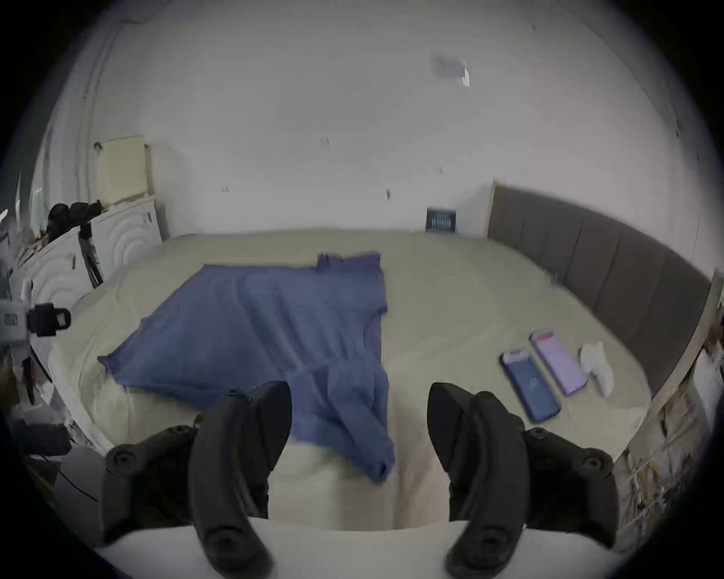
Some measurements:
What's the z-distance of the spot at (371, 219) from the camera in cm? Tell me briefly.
113.8cm from the camera.

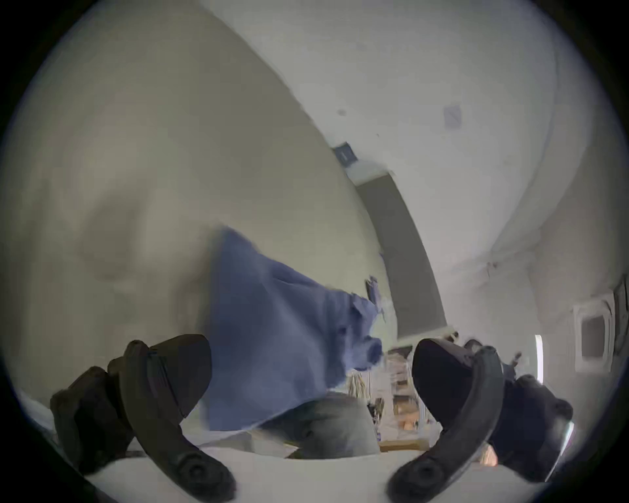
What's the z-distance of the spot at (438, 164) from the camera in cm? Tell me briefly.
128.6cm from the camera.

